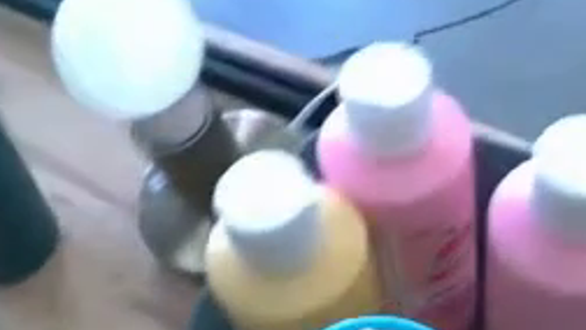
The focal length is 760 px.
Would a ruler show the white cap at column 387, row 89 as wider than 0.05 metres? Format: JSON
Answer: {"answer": false}
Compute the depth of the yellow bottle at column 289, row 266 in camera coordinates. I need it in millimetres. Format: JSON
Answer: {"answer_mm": 213}
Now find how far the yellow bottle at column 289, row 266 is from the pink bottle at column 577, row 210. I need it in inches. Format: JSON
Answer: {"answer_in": 3.1}
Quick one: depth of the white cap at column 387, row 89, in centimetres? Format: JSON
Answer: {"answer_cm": 21.4}
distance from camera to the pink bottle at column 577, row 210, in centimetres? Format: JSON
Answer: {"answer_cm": 19.2}
